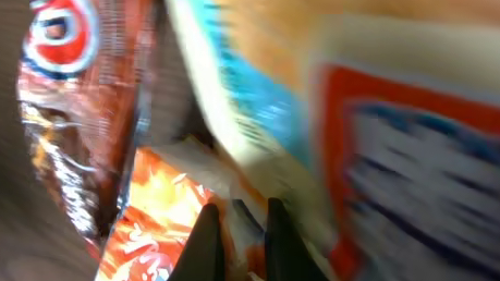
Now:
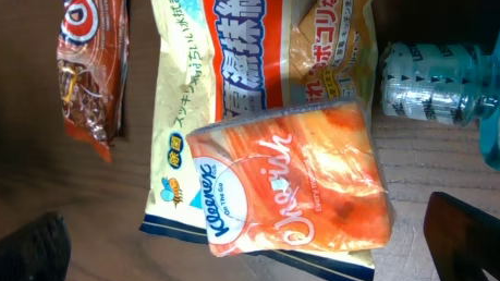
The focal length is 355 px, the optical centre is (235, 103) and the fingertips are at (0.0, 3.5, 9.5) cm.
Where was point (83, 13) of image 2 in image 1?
[68, 26]
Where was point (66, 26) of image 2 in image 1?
[35, 47]
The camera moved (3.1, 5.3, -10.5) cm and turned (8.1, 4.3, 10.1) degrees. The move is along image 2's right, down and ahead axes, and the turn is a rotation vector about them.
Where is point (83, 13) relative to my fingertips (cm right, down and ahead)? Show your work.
Match in image 1: (68, 26)
Lens distortion: small
Corrected for the turn = (68, 26) rotated by (-8.1, -4.3, -10.1) degrees = (30, 108)
Parallax in y = 108 − 13 = 95 px
Pixels from centre = 108 − 103 = 5 px
Depth = (focal length × move down − pixels from centre × move ahead) / parallax = (355 × 5.3 − 5 × (-10.5)) / 95 = (1881.5 − (-52.5)) / 95 = 1934 / 95 = 20.4 cm
Right of the camera = (x − centre x) × depth / focal length = (83 − 235) × 20.4 / 355 = -8.7 cm
Down from the camera = (y − centre y) × depth / focal length = (13 − 103) × 20.4 / 355 = -5.2 cm
Offset = (right, down, depth) − fingertips = (-8.7, -5.2, 20.4) − (0.0, 3.5, 9.5) = (-8.7, -8.7, 10.9) cm
Would closing now pinch that exact spot? no
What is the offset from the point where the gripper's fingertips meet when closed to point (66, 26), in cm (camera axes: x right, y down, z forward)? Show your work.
Match in image 1: (35, 47)
Lens distortion: small
Corrected for the turn = (35, 47) rotated by (-8.1, -4.3, -10.1) degrees = (-3, 136)
Parallax in y = 136 − 26 = 110 px
Pixels from centre = 136 − 103 = 33 px
Depth = (focal length × move down − pixels from centre × move ahead) / parallax = (355 × 5.3 − 33 × (-10.5)) / 110 = (1881.5 − (-346.5)) / 110 = 2228 / 110 = 20.3 cm
Right of the camera = (x − centre x) × depth / focal length = (66 − 235) × 20.3 / 355 = -9.7 cm
Down from the camera = (y − centre y) × depth / focal length = (26 − 103) × 20.3 / 355 = -4.4 cm
Offset = (right, down, depth) − fingertips = (-9.7, -4.4, 20.3) − (0.0, 3.5, 9.5) = (-9.7, -7.9, 10.8) cm
Would closing now pinch that exact spot? no
